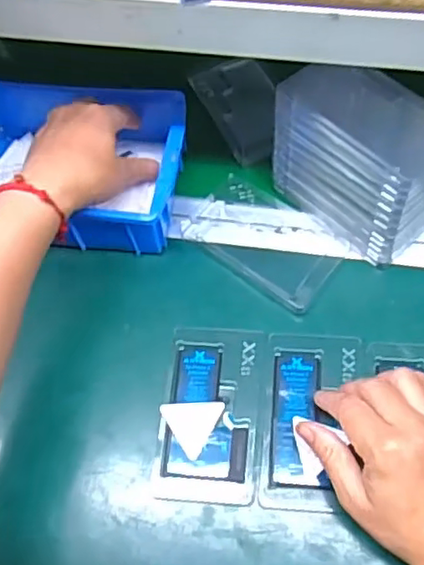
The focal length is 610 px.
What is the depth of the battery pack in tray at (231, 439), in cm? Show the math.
Edge pixels: (214, 329), (203, 503)
Actual size ≈ 13.1 cm
Apparent size = sqrt((214 - 203)^2 + (503 - 329)^2) = 174 px
Distance from the camera = focal length * actual size / apparent size = 610 * 13.1 / 174 = 45.9 cm
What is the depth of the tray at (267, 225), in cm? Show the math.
Edge pixels: (176, 200), (320, 293)
Actual size ≈ 14.7 cm
Apparent size = sqrt((320 - 176)^2 + (293 - 200)^2) = 171 px
Distance from the camera = focal length * actual size / apparent size = 610 * 14.7 / 171 = 52.4 cm
